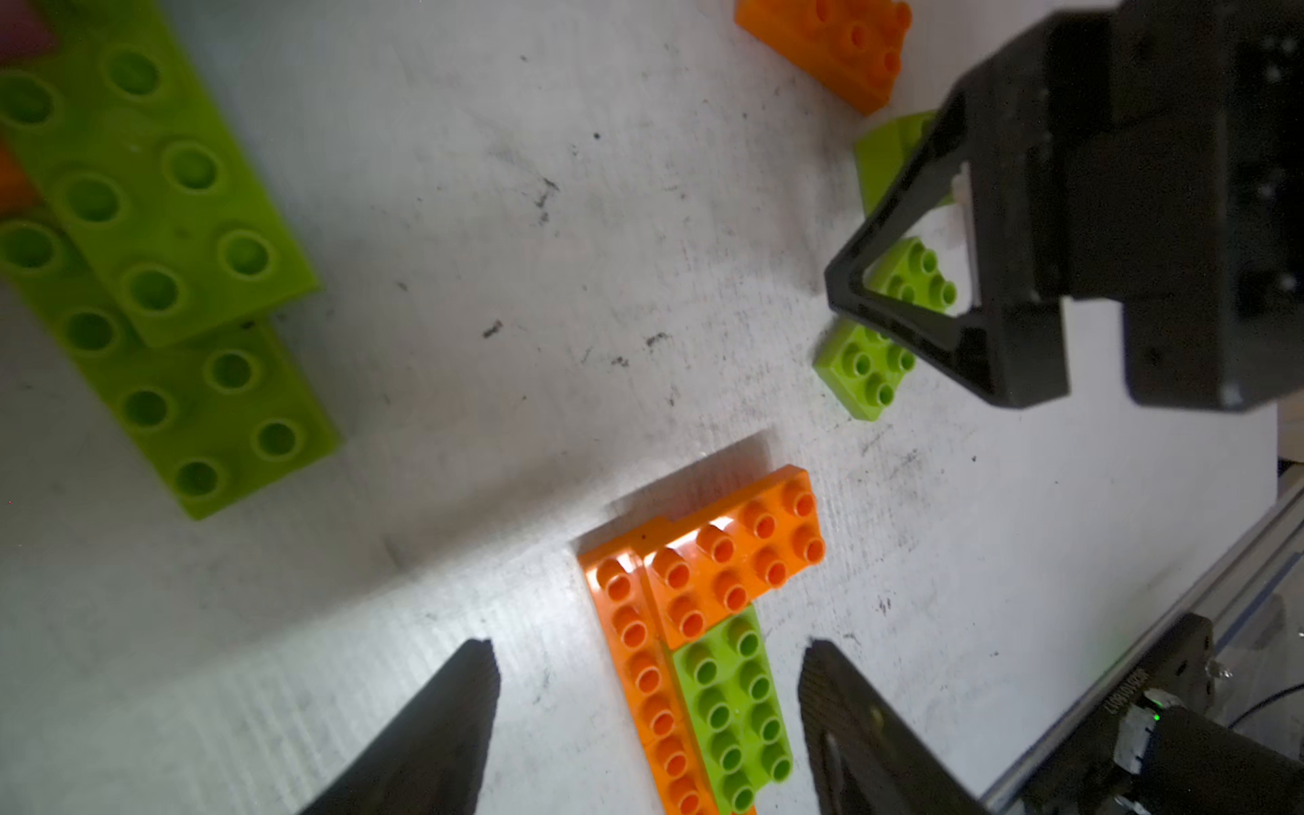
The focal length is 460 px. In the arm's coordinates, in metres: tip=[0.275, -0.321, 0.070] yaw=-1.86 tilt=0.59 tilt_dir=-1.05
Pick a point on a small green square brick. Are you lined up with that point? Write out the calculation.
Small green square brick: at (214, 405)
Going straight down, the gripper lands at: (586, 579)
Offset right in the picture ≈ -0.082 m
Offset up in the picture ≈ 0.052 m
Picture right, in the arm's axes = (cos(yaw), sin(yaw)) = (cos(-1.86), sin(-1.86)) = (-0.285, -0.958)
Picture up, in the arm's axes = (-sin(yaw), cos(yaw)) = (0.958, -0.285)
Move = offset right * picture right + offset up * picture up = -0.082 * (-0.285, -0.958) + 0.052 * (0.958, -0.285) = (0.073, 0.064) m
Goal = tip + move = (0.275, -0.321) + (0.073, 0.064) = (0.348, -0.257) m
Distance to move = sqrt(0.073^2 + 0.064^2) = 0.097 m
Lined up (within 0.02 m)? 0.097 >= 0.02, so no
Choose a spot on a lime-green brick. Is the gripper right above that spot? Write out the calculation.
Lime-green brick: at (722, 666)
Going straight down, the gripper lands at: (586, 579)
Offset right in the picture ≈ 0.041 m
Offset up in the picture ≈ -0.030 m
Picture right, in the arm's axes = (cos(yaw), sin(yaw)) = (cos(-1.86), sin(-1.86)) = (-0.285, -0.958)
Picture up, in the arm's axes = (-sin(yaw), cos(yaw)) = (0.958, -0.285)
Move = offset right * picture right + offset up * picture up = 0.041 * (-0.285, -0.958) + (-0.030) * (0.958, -0.285) = (-0.040, -0.031) m
Goal = tip + move = (0.275, -0.321) + (-0.040, -0.031) = (0.235, -0.352) m
Distance to move = sqrt((-0.040)^2 + (-0.031)^2) = 0.051 m
Lined up (within 0.02 m)? 0.051 >= 0.02, so no
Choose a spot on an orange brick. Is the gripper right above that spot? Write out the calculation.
Orange brick: at (731, 553)
Going straight down, the gripper lands at: (586, 579)
Offset right in the picture ≈ 0.041 m
Offset up in the picture ≈ 0.006 m
Picture right, in the arm's axes = (cos(yaw), sin(yaw)) = (cos(-1.86), sin(-1.86)) = (-0.285, -0.958)
Picture up, in the arm's axes = (-sin(yaw), cos(yaw)) = (0.958, -0.285)
Move = offset right * picture right + offset up * picture up = 0.041 * (-0.285, -0.958) + 0.006 * (0.958, -0.285) = (-0.006, -0.041) m
Goal = tip + move = (0.275, -0.321) + (-0.006, -0.041) = (0.269, -0.362) m
Distance to move = sqrt((-0.006)^2 + (-0.041)^2) = 0.041 m
Lined up (within 0.02 m)? 0.041 >= 0.02, so no
